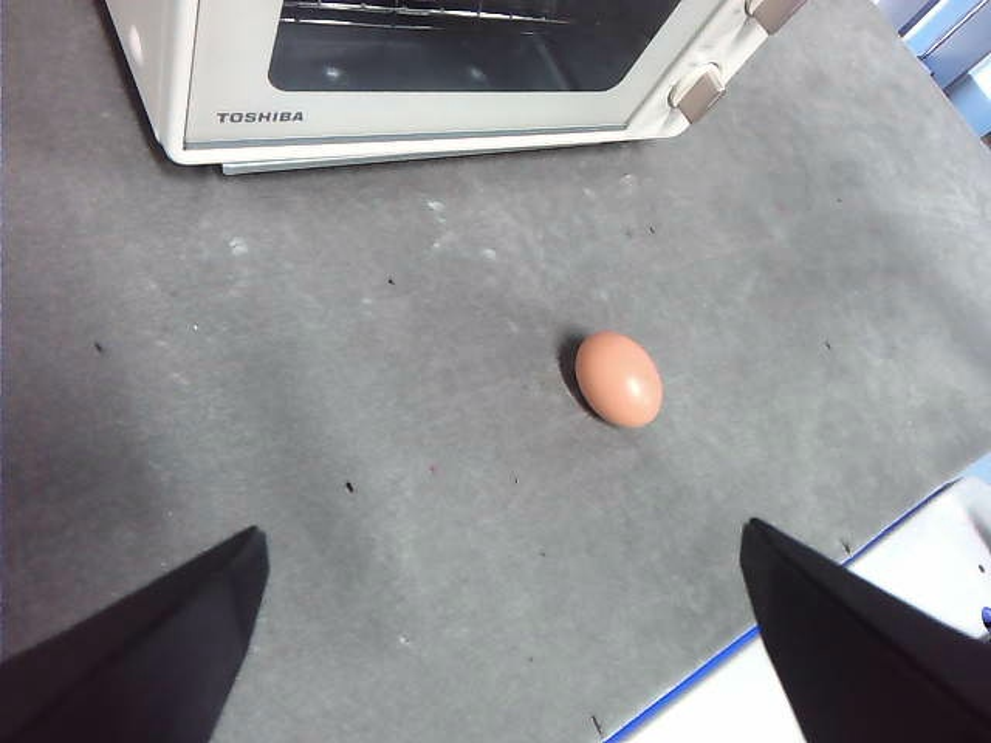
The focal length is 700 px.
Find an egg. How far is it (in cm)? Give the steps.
Pixel: (621, 386)
Opposite edges: (595, 333), (642, 426)
Apparent size = sqrt((642 - 595)**2 + (426 - 333)**2) = 104 px
Real size ~ 6.0 cm
Distance from the camera = focal length * real size / apparent size = 700 * 6.0 / 104 = 40.4 cm
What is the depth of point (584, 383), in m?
0.402
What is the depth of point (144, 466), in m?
0.295
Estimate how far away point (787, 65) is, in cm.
73.6
